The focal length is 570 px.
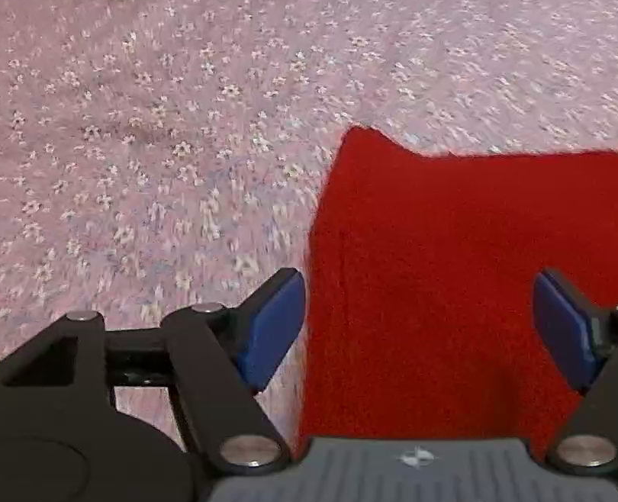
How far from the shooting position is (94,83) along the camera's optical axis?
0.376m

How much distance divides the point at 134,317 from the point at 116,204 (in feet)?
0.251

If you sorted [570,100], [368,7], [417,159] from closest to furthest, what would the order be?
[417,159]
[570,100]
[368,7]

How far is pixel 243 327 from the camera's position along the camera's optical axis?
11.3cm

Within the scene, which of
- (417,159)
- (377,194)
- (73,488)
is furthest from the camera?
(417,159)

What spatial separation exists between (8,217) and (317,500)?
11.88 inches

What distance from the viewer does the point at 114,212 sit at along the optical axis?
0.297 m

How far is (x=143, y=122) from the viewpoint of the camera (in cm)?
34.3

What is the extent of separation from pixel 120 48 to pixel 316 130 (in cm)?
18.5

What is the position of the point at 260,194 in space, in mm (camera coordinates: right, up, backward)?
(-25, 29, -297)

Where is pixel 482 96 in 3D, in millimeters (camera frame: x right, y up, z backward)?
(107, 96, -335)

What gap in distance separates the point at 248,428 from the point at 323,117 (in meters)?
0.283

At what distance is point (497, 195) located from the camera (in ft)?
0.840

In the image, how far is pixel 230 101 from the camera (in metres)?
0.352

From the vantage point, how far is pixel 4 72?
0.401 m

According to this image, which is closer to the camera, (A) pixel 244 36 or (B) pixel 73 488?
(B) pixel 73 488

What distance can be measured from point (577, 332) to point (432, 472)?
0.058 meters

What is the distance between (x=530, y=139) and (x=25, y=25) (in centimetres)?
43.9

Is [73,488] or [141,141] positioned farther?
[141,141]

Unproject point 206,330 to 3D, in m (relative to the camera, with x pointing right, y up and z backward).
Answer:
(-0.018, -0.014, -0.099)

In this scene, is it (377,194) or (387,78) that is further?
(387,78)

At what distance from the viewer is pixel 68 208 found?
301 millimetres

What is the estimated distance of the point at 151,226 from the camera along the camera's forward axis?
0.288m
